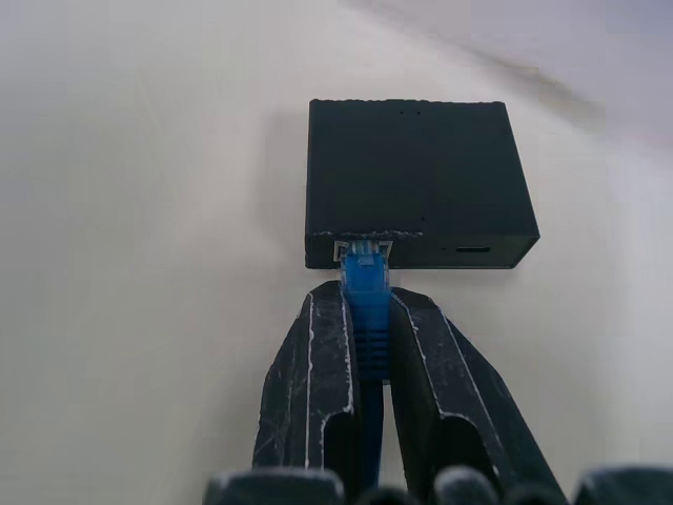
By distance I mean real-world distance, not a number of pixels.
Operator: how far between the spot at pixel (311, 316) and the spot at pixel (653, 441)
Robot: The vector from the spot at pixel (311, 316) to the spot at pixel (653, 441) has a length of 9.6 cm.
Operator: Compared to the spot at pixel (318, 301), how much farther from the lens is the spot at pixel (506, 122)?
Robot: Seen from the camera, the spot at pixel (506, 122) lies further off than the spot at pixel (318, 301) by about 3.0 cm.
Operator: Depth to the small black box at (417, 181), please.
Robot: The distance between the lens and the small black box at (417, 181) is 10.1 cm.
Operator: Depth reading at the spot at pixel (653, 441)?
Robot: The depth of the spot at pixel (653, 441) is 10.4 cm.
Operator: Which of these two is further from the camera: the spot at pixel (311, 316), the spot at pixel (516, 251)?
Robot: Of the spot at pixel (311, 316) and the spot at pixel (516, 251), the one sitting further away is the spot at pixel (516, 251).
Operator: Measure the small black box at (417, 181) to the spot at pixel (516, 251), straight line.
Robot: The distance separating the small black box at (417, 181) and the spot at pixel (516, 251) is roughly 3.4 cm.
Operator: What depth would a depth sensor at the camera report for the spot at pixel (504, 293)?
Robot: Seen from the camera, the spot at pixel (504, 293) lies at a depth of 11.6 cm.
Operator: Less than 8 cm from the camera: is that where the spot at pixel (383, 200) is? (yes/no)
Robot: no
